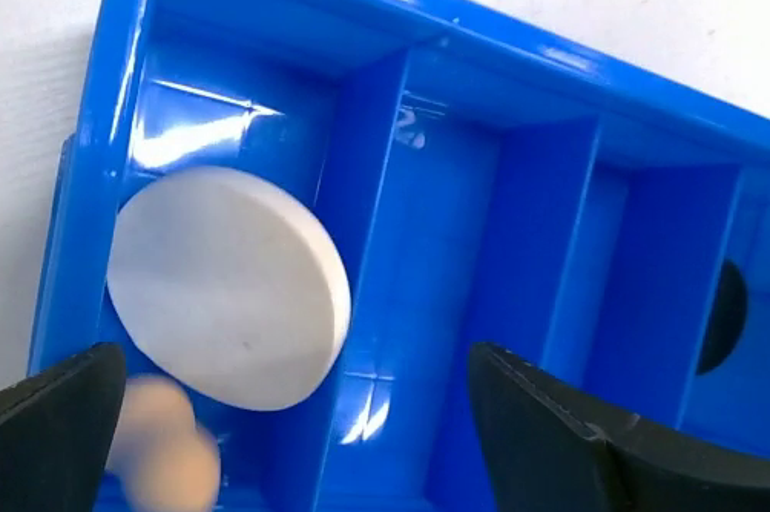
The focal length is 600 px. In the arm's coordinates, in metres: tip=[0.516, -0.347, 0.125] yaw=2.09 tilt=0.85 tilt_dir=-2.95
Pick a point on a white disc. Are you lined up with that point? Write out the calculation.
White disc: pixel (230, 288)
Spot straight below the gripper: (236, 320)
Error right in the image ≈ -0.002 m
Error up in the image ≈ 0.010 m
Image right, in the arm's axes = (cos(yaw), sin(yaw)) = (cos(2.09), sin(2.09)) = (-0.496, 0.868)
Image up, in the arm's axes = (-sin(yaw), cos(yaw)) = (-0.868, -0.496)
Move = error right × image right + error up × image up = -0.002 × (-0.496, 0.868) + 0.010 × (-0.868, -0.496) = (-0.008, -0.007) m
Goal = tip + move = (0.516, -0.347) + (-0.008, -0.007) = (0.508, -0.354) m
Distance to move = √((-0.008)² + (-0.007)²) = 0.011 m
Lined up (within 0.02 m)? 0.011 < 0.02, so yes
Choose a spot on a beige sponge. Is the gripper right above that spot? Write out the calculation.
Beige sponge: pixel (164, 449)
Spot straight below the gripper: (236, 320)
Error right in the image ≈ -0.026 m
Error up in the image ≈ -0.040 m
Image right, in the arm's axes = (cos(yaw), sin(yaw)) = (cos(2.09), sin(2.09)) = (-0.496, 0.868)
Image up, in the arm's axes = (-sin(yaw), cos(yaw)) = (-0.868, -0.496)
Move = error right × image right + error up × image up = -0.026 × (-0.496, 0.868) + (-0.040) × (-0.868, -0.496) = (0.048, -0.003) m
Goal = tip + move = (0.516, -0.347) + (0.048, -0.003) = (0.564, -0.350) m
Distance to move = √(0.048² + (-0.003)²) = 0.048 m
Lined up (within 0.02 m)? 0.048 ≥ 0.02, so no
